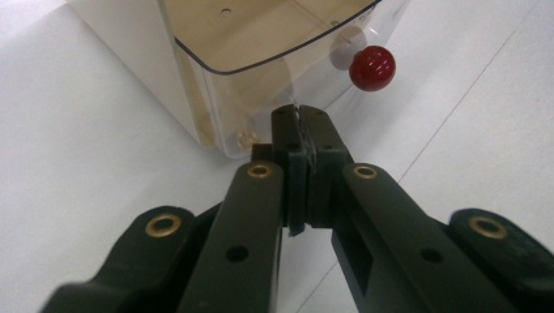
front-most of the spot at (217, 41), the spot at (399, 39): the spot at (217, 41)
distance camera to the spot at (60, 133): 6 inches
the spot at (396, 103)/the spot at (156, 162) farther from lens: the spot at (396, 103)
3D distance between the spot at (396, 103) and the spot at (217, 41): 4 inches
